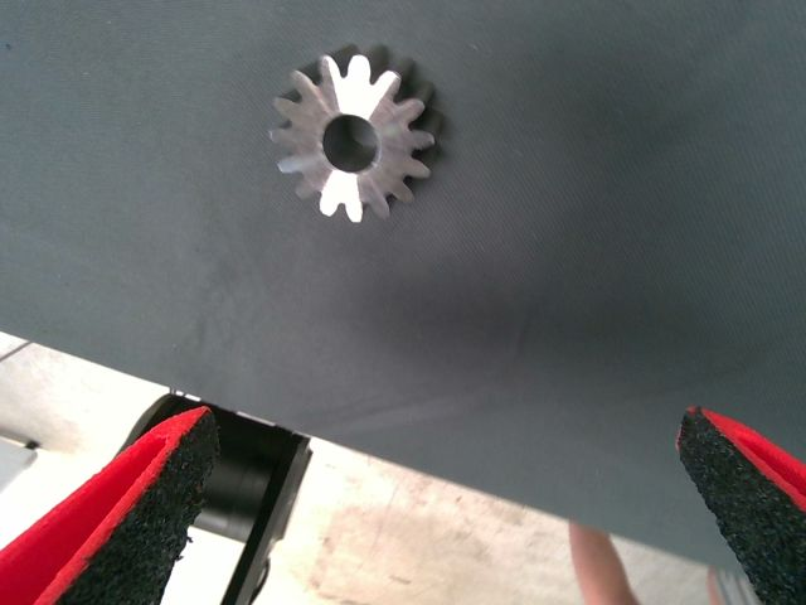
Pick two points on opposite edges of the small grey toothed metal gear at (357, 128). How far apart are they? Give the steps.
Actual size ≈ 3.8 cm
Edges: (311, 195), (396, 73)
Size in pixels = √((396 - 311)² + (195 - 73)²) = 149 px
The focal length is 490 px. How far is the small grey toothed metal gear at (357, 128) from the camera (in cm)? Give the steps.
Distance = focal length × actual size / size in pixels = 490 × 3.8 / 149 = 12.5 cm
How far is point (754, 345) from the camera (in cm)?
16.5
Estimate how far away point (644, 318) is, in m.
0.165
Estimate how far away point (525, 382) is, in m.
0.188
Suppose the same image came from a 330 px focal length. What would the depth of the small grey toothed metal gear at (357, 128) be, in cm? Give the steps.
Distance = focal length × actual size / size in pixels = 330 × 3.8 / 149 = 8.4 cm
